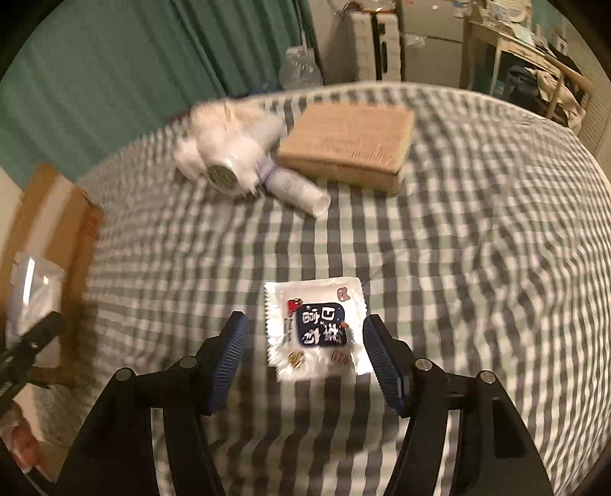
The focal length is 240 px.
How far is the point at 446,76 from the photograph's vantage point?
93.4 centimetres

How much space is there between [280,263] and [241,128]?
158 mm

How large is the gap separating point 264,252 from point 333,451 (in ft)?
0.471

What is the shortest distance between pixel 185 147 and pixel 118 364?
0.232 metres

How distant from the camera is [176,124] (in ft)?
0.910

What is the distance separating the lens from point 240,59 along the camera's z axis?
129.9 cm

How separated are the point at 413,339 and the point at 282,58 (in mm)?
1966

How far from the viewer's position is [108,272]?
0.213m

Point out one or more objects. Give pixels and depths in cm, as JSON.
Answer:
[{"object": "small white tube", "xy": [298, 191], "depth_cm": 17.6}, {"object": "white snack sachet", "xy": [315, 328], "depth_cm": 14.3}]

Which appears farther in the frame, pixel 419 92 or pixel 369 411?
pixel 419 92

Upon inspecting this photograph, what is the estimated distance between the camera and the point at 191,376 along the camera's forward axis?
0.066 meters

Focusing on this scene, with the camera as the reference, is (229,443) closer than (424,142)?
Yes

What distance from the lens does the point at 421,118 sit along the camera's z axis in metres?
0.173

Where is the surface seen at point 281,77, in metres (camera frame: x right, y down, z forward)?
(-0.139, -1.031, 1.069)

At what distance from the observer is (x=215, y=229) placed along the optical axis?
198 mm

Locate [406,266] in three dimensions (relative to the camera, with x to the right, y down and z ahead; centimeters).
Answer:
(6.8, 0.7, 14.9)

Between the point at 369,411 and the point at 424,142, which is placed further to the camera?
the point at 424,142

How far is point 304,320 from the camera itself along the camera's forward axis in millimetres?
146
